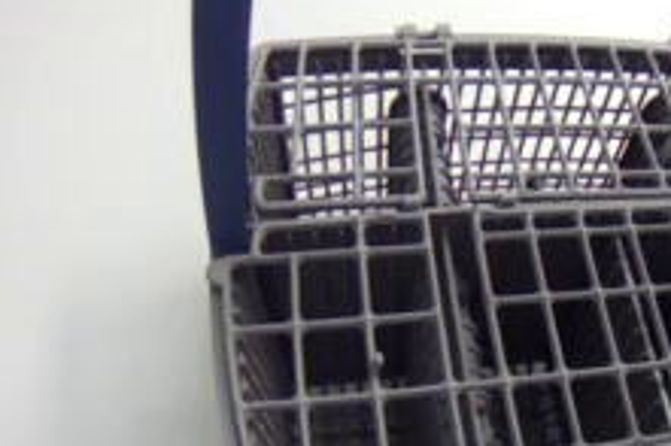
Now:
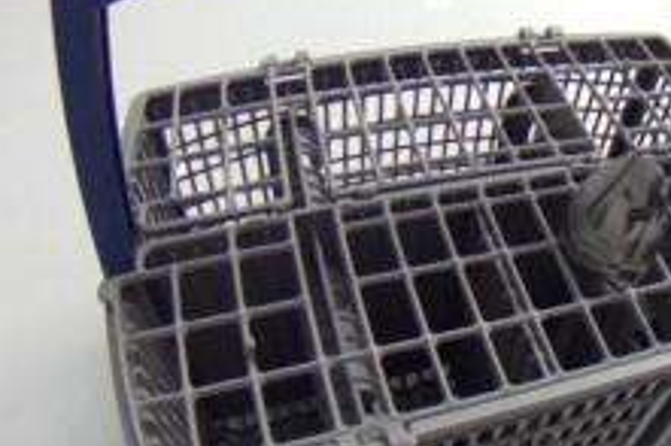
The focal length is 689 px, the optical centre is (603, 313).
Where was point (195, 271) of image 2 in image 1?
[316, 263]
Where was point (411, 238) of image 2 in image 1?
[552, 259]
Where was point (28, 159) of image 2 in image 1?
[109, 82]
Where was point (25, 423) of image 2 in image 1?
[90, 365]
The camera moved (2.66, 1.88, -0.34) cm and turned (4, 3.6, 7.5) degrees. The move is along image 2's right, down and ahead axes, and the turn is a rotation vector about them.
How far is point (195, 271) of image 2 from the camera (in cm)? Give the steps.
In image 1: (316, 263)
Lens distortion: too large to triangulate
Depth by eye ≈ 15.7 cm
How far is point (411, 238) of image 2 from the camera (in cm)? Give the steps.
In image 1: (552, 259)
Lens distortion: small
Without the rotation = (552, 259) rotated by (-4, -3.6, -7.5) degrees = (505, 317)
Disparity in x = 505 − 411 = 94 px
Pixels from centre = 505 − 603 = -98 px
Depth = (focal length × move right − pixels from centre × move ahead) / disparity = (689 × 2.66 − (-98) × (-0.34)) / 94 = (1832.74 − 33.32) / 94 = 1799.42 / 94 = 19.1 cm
